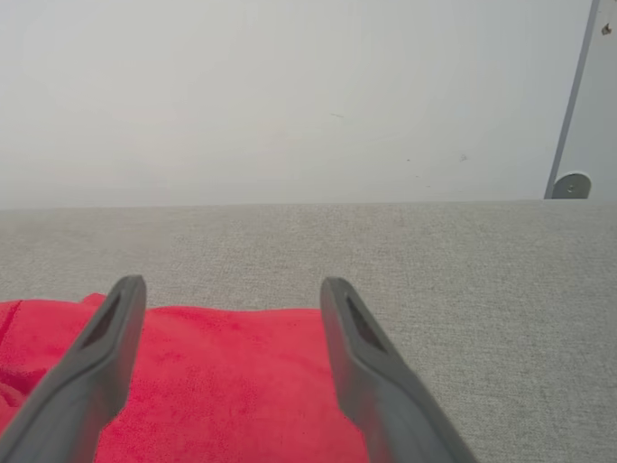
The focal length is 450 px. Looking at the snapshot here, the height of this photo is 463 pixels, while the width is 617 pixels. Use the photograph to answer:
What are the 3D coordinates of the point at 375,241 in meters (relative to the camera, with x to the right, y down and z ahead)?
(0.051, 0.008, 0.366)

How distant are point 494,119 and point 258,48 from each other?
29.2cm

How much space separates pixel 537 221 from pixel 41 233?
17.44 inches

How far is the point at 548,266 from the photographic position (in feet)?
1.09

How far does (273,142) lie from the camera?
60.1 cm

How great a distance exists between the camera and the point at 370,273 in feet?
1.08

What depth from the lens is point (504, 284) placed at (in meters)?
0.32

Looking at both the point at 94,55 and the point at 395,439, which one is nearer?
the point at 395,439

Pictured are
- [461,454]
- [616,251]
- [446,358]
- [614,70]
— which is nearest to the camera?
[461,454]

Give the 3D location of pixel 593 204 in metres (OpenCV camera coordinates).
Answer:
(0.232, -0.023, 0.409)

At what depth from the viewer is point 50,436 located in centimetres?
6.4

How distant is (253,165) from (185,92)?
13.8cm

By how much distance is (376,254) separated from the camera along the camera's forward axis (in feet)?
1.15

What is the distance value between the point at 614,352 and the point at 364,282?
0.454 feet

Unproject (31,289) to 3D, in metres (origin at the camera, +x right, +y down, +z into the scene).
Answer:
(-0.223, 0.048, 0.330)

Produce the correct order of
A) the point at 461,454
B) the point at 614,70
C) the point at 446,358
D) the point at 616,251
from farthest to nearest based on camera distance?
the point at 614,70
the point at 616,251
the point at 446,358
the point at 461,454

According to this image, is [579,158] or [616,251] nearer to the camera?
[616,251]

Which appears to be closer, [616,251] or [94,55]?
[616,251]

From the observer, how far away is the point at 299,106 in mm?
569

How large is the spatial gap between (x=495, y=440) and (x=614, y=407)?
0.205ft

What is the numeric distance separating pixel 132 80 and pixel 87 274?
331mm

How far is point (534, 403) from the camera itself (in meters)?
0.24

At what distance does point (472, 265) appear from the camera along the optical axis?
0.34 meters
